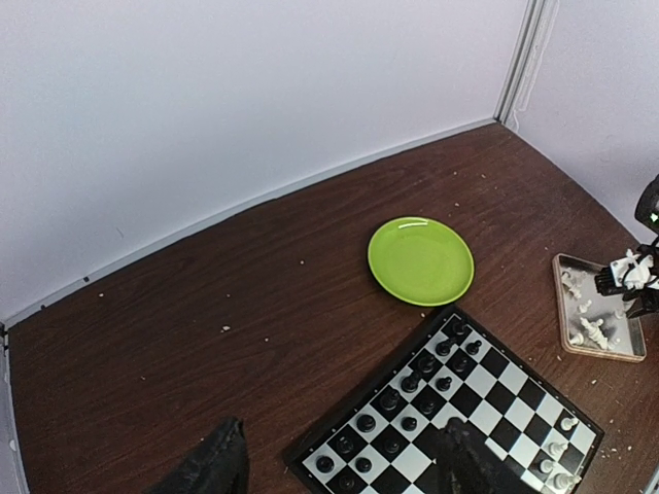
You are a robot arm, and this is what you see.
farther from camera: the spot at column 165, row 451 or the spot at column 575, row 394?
The spot at column 575, row 394
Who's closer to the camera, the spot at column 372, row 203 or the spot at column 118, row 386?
The spot at column 118, row 386
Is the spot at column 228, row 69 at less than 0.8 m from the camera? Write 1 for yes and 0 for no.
1
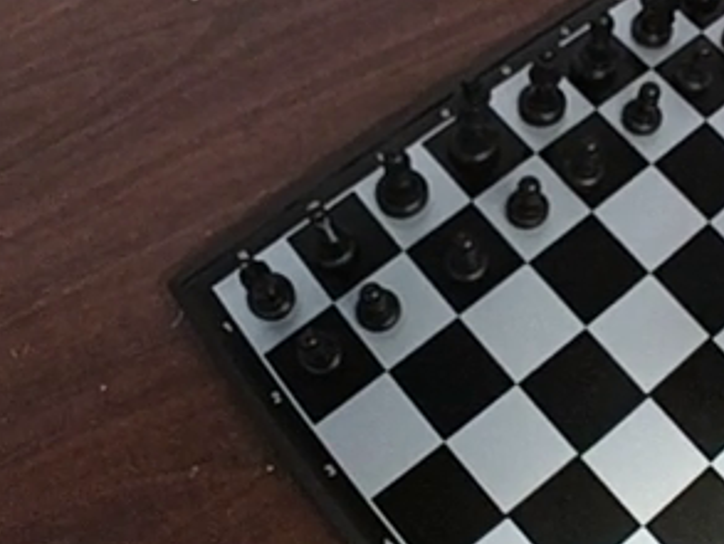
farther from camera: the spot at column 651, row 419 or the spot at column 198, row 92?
The spot at column 198, row 92
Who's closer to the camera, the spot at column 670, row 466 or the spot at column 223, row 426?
The spot at column 670, row 466
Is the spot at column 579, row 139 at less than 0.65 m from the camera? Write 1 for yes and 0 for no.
1
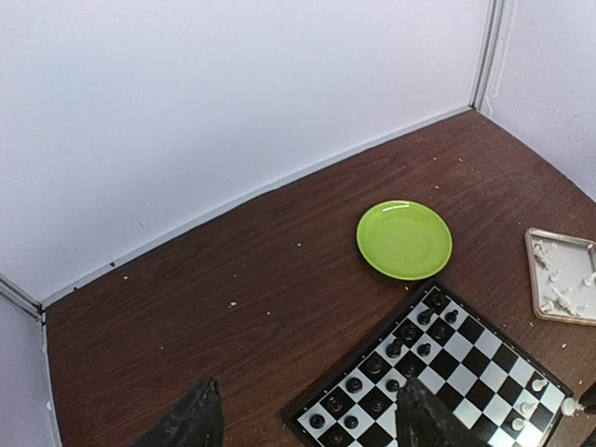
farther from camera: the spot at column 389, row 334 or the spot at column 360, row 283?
The spot at column 360, row 283
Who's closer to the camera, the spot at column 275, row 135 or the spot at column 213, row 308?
The spot at column 213, row 308
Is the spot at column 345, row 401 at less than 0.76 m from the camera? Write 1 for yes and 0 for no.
1
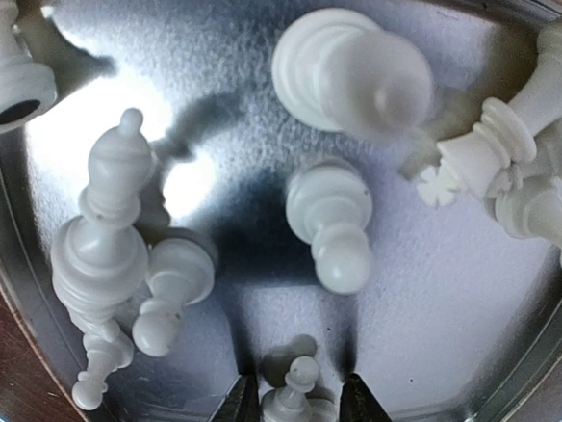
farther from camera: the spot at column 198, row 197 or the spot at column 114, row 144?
The spot at column 198, row 197
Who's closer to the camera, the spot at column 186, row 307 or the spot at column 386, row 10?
The spot at column 386, row 10
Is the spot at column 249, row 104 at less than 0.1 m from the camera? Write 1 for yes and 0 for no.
1
